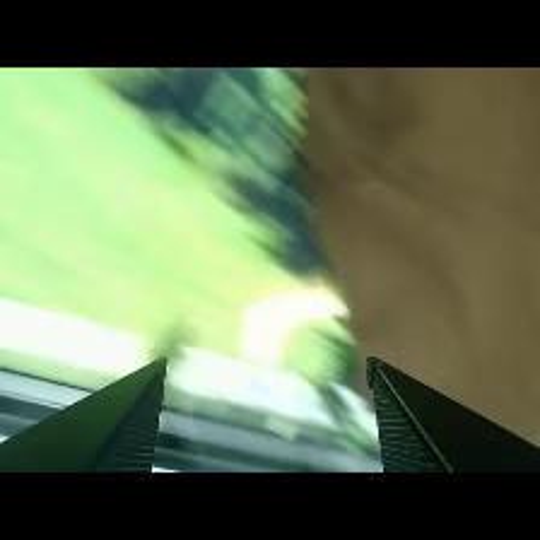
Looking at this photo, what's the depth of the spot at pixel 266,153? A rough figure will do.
Around 0.31 meters.
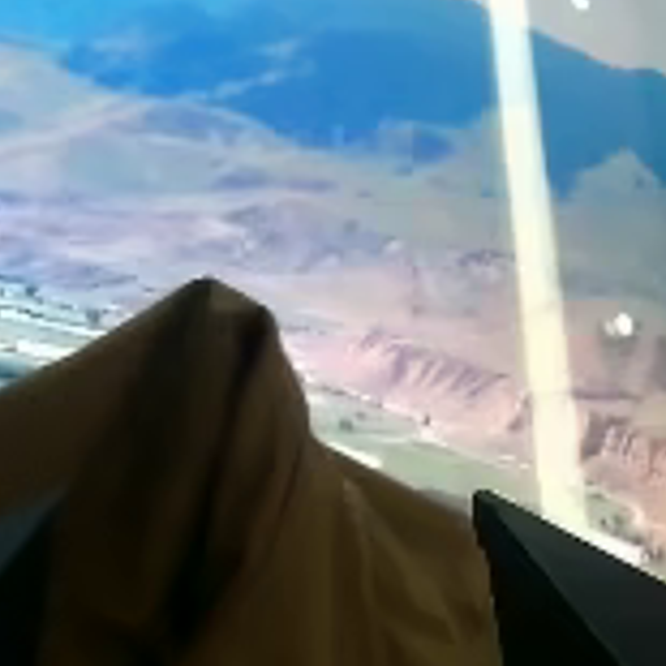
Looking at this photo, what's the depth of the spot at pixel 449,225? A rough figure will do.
Around 0.52 meters.
